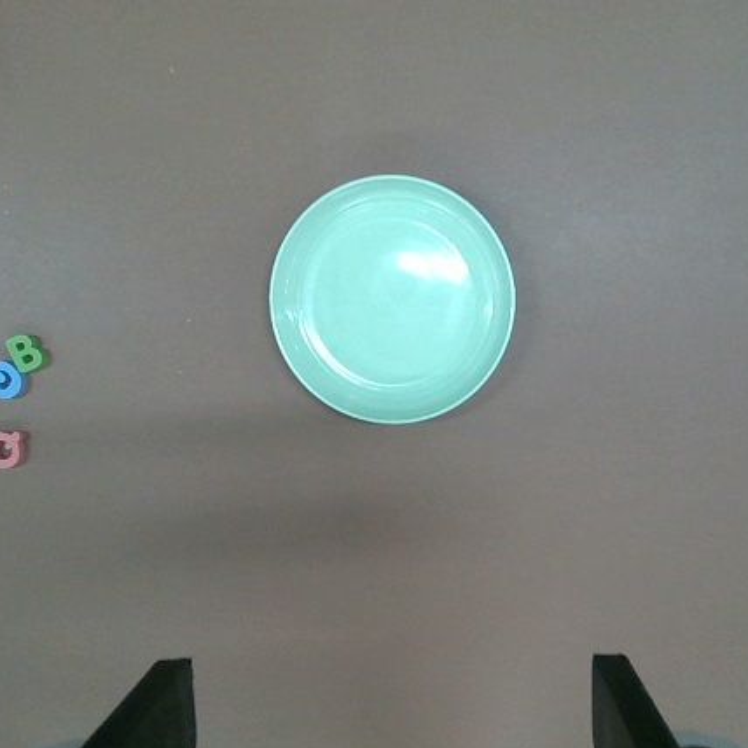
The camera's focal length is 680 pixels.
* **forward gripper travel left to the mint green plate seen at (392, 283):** 41.8 centimetres
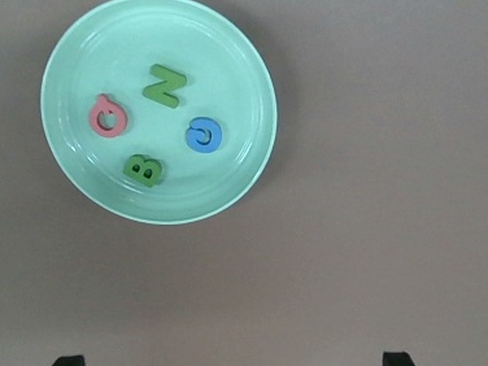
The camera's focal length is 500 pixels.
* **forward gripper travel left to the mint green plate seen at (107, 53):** 28.0 centimetres
